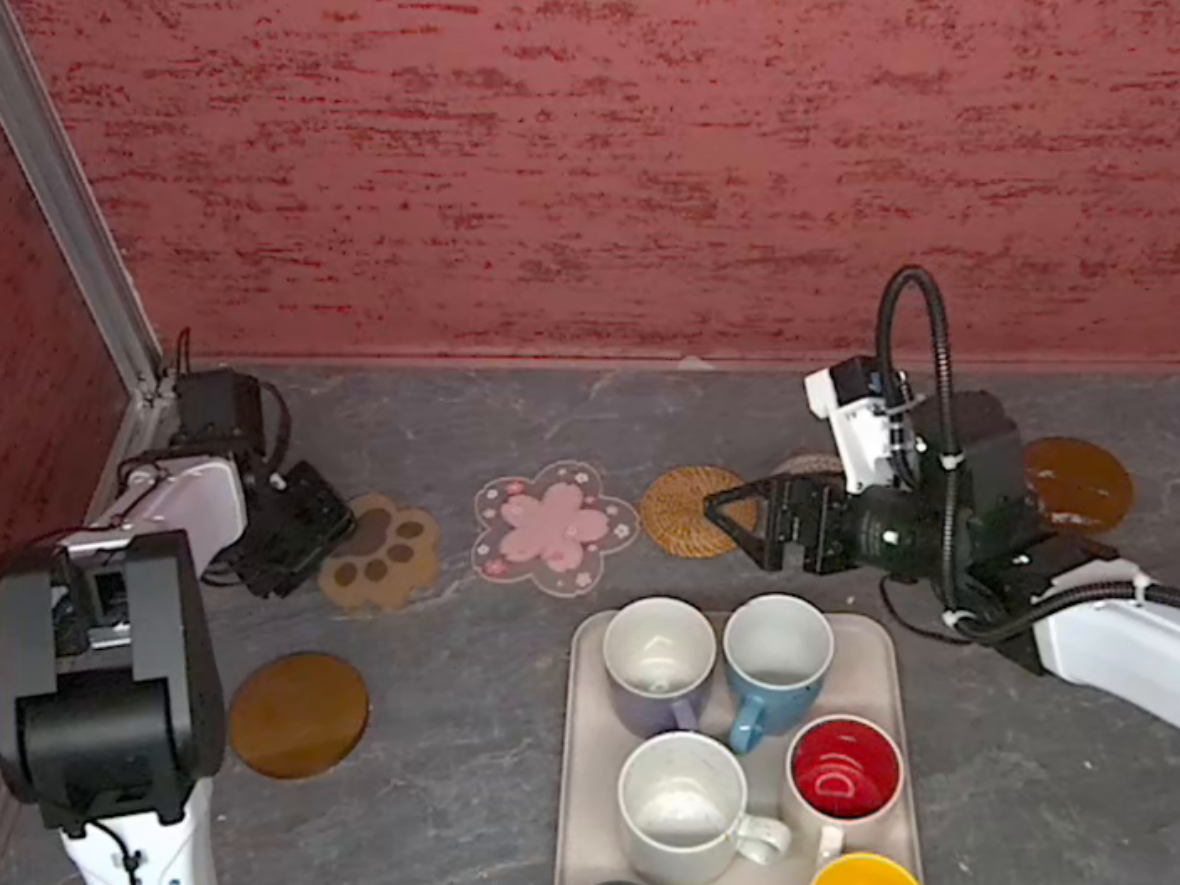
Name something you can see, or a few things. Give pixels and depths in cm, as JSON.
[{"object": "pink flower coaster", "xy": [553, 528], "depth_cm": 111.3}, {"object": "brown glossy round coaster", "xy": [1075, 481], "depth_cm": 113.6}, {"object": "brown wicker round coaster", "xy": [674, 515], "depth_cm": 111.4}, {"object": "white mug purple outside", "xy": [659, 652], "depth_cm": 98.9}, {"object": "blue mug", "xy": [780, 649], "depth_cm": 95.7}, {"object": "white mug", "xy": [684, 813], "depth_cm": 92.6}]
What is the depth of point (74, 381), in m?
1.160
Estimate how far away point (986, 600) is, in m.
0.709
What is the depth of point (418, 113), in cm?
103.7
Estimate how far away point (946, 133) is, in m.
1.047
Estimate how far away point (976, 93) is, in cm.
101.8
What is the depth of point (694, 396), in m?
1.222
